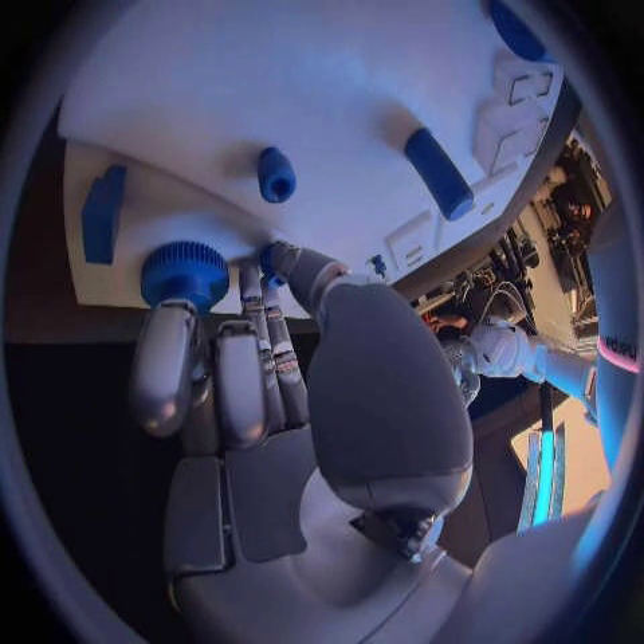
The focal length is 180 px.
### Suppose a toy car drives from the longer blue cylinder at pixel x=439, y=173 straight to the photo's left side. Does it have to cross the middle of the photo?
yes

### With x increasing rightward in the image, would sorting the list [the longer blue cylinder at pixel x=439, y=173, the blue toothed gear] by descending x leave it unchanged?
yes

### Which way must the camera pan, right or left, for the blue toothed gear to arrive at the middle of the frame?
left

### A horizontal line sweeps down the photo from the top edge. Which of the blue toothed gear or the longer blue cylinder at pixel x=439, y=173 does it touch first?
the longer blue cylinder

